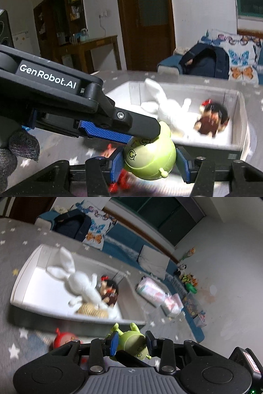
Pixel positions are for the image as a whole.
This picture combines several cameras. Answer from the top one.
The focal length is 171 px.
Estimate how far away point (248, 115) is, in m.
0.362
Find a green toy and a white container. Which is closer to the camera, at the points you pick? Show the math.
Green toy: at (152, 157), depth ≈ 12.6 cm
White container: at (240, 111), depth ≈ 26.2 cm
Comparison: 12.6 < 26.2
Closer: green toy
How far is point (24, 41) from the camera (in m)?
3.187
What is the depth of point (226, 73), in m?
1.238
